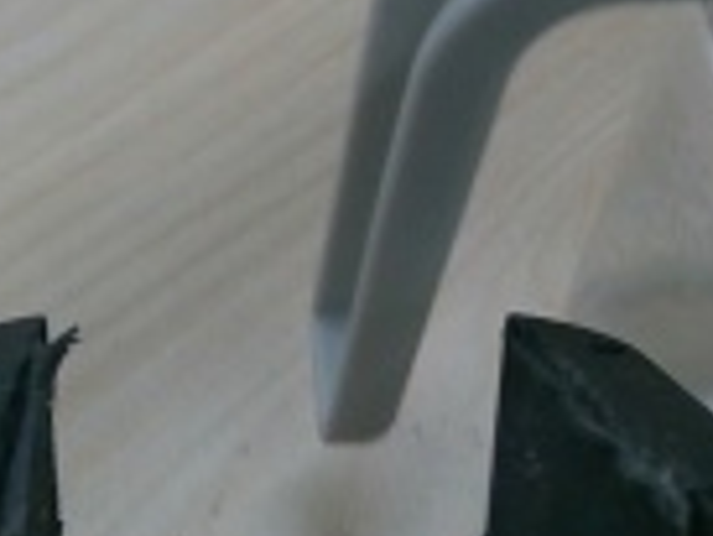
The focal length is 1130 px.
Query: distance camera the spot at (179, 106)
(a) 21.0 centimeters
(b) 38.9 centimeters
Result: (a) 21.0 centimeters
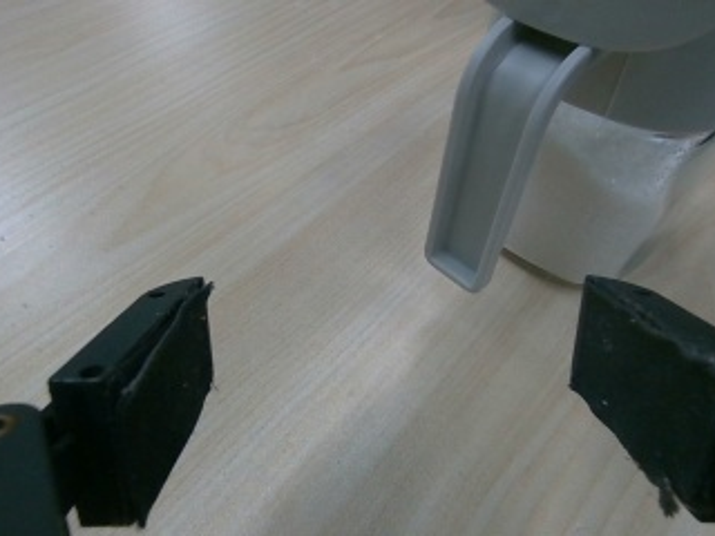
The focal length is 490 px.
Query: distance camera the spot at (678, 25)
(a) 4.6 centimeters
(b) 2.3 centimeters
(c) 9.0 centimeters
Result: (c) 9.0 centimeters
